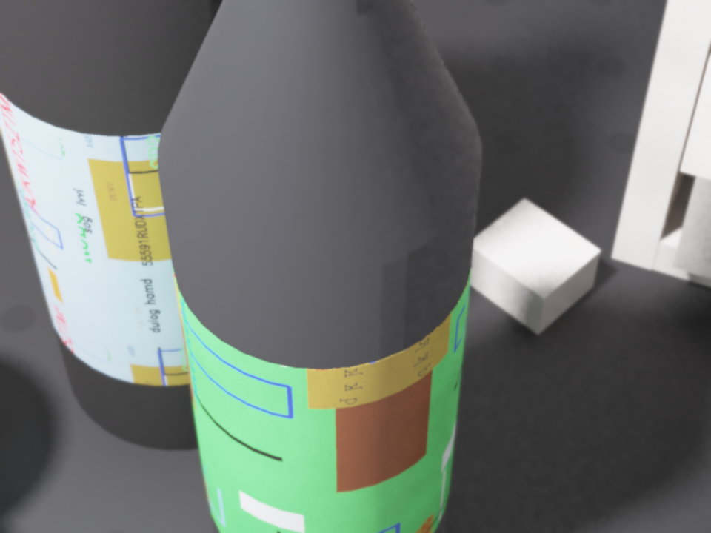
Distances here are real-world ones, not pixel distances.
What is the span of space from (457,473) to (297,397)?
16.0 centimetres

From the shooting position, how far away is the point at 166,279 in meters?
0.42

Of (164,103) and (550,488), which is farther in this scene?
(550,488)

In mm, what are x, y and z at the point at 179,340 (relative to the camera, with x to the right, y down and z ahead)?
(-56, 23, 444)

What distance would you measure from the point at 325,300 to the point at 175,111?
5.5 cm

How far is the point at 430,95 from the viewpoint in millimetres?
301

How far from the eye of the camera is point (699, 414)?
503mm

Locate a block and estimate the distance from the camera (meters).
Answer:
(532, 266), 0.519 meters

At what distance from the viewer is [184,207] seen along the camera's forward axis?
1.022 ft

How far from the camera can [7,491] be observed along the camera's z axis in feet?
1.58

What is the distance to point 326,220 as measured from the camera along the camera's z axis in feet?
0.98

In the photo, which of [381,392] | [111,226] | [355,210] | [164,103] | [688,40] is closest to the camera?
[355,210]

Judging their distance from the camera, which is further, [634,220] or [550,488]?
[634,220]

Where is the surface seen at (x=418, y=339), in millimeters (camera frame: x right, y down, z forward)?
(15, 17, 335)

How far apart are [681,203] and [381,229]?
0.28 meters

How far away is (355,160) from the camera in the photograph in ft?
0.96

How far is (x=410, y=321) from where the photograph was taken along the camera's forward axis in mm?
327

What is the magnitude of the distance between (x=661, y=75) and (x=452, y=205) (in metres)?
0.19
